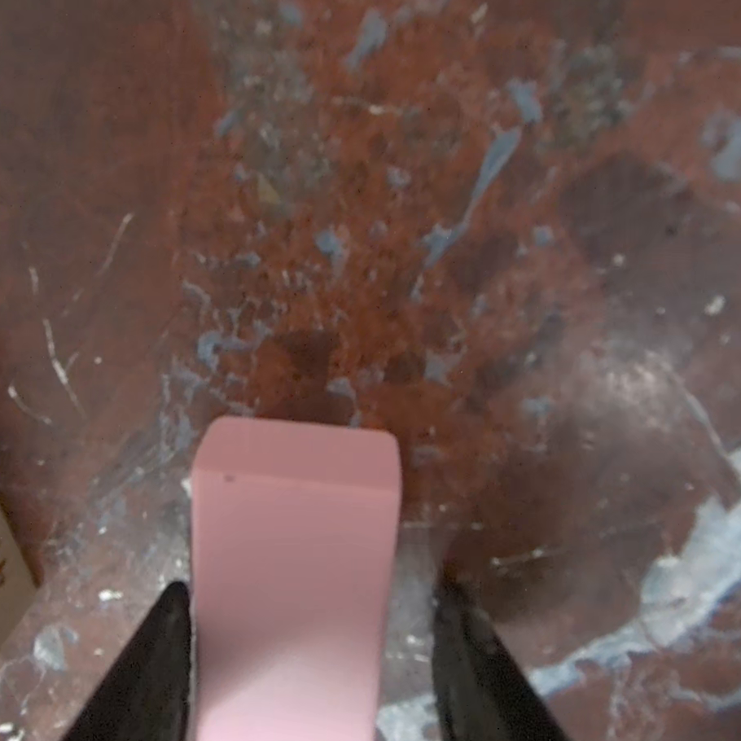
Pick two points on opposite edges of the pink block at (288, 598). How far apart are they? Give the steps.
Actual span ≈ 2.8 cm
Edge pixels: (193, 598), (388, 598)
Apparent span = 388 - 193 = 195 px
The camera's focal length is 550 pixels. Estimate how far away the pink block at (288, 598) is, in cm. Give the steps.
Distance = focal length * actual span / apparent span = 550 * 2.8 / 195 = 7.9 cm
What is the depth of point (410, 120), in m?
0.074
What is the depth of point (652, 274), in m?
0.077
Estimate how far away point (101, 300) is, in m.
0.087
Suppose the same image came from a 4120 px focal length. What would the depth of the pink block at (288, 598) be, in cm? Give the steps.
Distance = focal length * actual span / apparent span = 4120 * 2.8 / 195 = 59.2 cm
